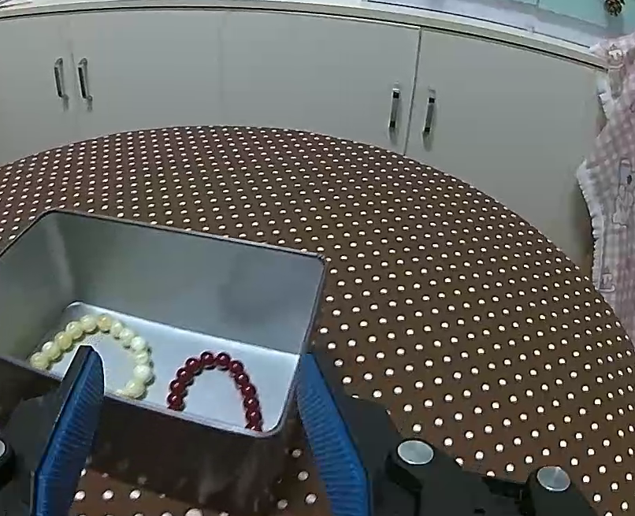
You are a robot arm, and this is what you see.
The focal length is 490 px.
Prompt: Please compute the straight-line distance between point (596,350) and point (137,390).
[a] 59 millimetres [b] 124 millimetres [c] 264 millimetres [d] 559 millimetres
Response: [c] 264 millimetres

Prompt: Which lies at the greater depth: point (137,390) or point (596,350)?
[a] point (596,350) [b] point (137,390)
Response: [a] point (596,350)

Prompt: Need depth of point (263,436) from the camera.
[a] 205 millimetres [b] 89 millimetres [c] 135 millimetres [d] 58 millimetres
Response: [c] 135 millimetres

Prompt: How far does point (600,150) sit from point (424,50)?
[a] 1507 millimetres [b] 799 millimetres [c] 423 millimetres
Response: [c] 423 millimetres

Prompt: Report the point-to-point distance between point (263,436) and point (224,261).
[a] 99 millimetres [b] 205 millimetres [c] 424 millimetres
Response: [a] 99 millimetres

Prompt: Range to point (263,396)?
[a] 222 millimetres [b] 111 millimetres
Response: [a] 222 millimetres

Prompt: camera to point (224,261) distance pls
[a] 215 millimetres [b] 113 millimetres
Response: [a] 215 millimetres

